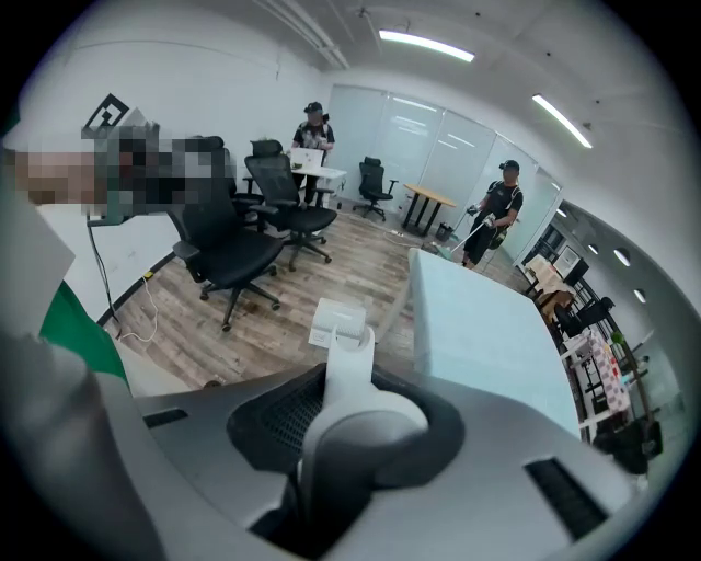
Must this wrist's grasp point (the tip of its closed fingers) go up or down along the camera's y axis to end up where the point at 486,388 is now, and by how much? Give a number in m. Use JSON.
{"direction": "down", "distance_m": 0.201}

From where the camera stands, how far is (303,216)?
133.3cm

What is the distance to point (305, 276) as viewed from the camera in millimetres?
1466

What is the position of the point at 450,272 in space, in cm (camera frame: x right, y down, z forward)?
(41.9, -4.9, 62.5)

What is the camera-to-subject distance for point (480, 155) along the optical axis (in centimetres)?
212.3

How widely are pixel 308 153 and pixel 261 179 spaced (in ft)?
2.19

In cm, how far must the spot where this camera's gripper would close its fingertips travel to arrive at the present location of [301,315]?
114.7

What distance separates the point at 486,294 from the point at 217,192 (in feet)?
5.21

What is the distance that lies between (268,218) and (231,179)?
3.469 feet

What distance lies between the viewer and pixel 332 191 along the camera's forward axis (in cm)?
146.1

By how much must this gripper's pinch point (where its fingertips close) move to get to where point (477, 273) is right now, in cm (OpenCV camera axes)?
(61.4, -10.5, 57.1)

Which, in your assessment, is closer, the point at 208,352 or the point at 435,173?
the point at 208,352

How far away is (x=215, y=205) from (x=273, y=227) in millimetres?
1245

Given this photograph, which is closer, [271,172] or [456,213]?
[271,172]

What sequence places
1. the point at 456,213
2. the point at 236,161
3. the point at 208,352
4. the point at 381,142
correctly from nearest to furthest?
the point at 208,352
the point at 236,161
the point at 381,142
the point at 456,213

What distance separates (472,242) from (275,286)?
7.574 feet

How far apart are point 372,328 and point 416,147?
3.29m

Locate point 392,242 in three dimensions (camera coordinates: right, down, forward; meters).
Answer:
(0.617, -0.596, 2.298)

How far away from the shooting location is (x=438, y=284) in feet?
1.78

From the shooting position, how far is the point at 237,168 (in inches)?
60.59

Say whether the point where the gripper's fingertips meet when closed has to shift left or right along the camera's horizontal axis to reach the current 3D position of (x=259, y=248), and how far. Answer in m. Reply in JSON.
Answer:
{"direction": "left", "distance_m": 0.556}

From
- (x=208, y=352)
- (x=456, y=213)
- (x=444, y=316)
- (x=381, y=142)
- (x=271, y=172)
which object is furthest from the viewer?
(x=456, y=213)

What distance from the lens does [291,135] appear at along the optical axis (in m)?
2.08

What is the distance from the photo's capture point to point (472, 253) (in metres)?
1.81

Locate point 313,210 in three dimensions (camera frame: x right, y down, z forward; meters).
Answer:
(-0.335, -0.685, 1.456)

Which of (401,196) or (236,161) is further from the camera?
(401,196)

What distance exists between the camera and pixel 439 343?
370 mm
